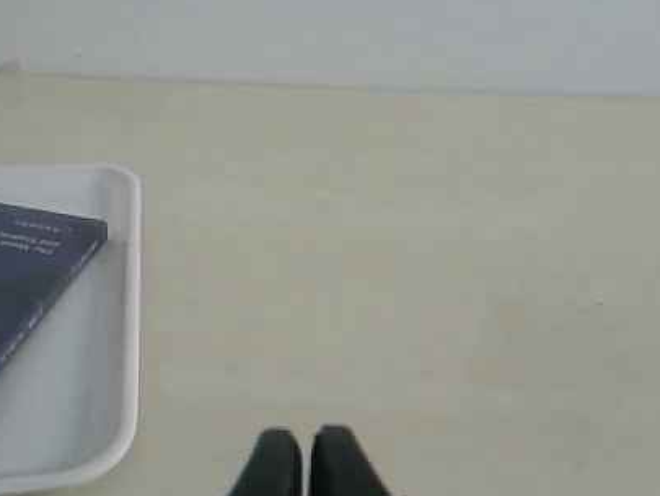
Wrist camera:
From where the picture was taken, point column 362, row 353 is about 40 cm away.
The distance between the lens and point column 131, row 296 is 41 cm.
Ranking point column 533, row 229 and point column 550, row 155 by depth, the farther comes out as point column 550, row 155.
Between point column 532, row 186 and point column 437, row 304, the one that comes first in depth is point column 437, row 304.
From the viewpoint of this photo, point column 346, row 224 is 50 cm away.
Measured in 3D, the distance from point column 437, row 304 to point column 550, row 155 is 21 cm.
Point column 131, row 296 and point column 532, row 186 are 28 cm apart.
